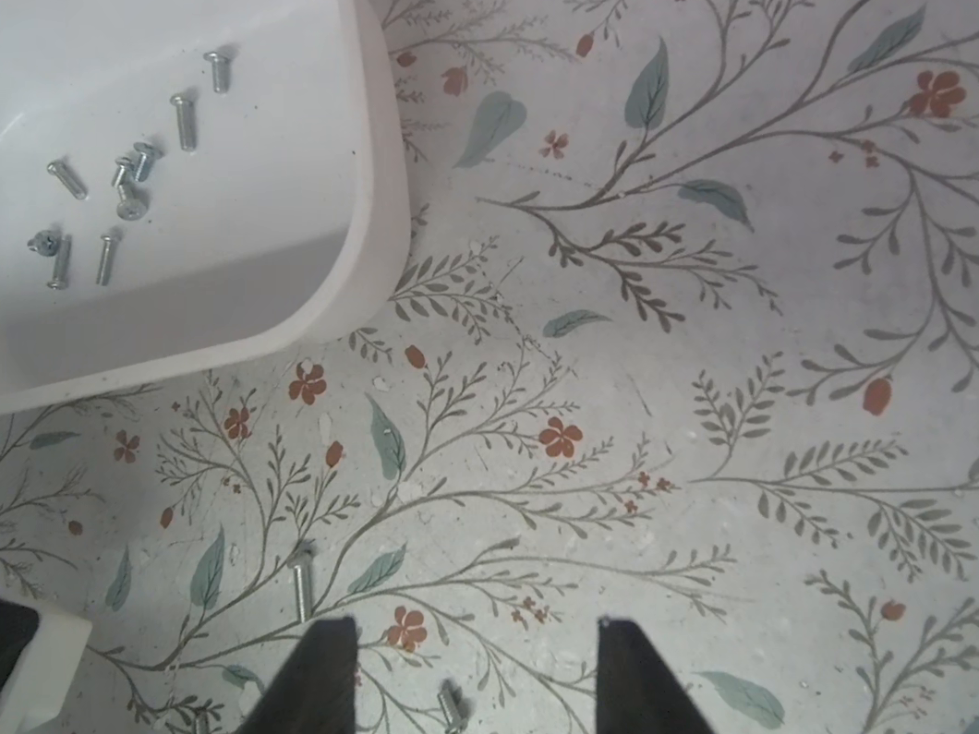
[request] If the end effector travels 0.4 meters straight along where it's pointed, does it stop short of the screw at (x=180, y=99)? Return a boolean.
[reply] false
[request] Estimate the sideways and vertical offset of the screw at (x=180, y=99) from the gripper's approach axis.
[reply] left by 0.133 meters; up by 0.041 meters
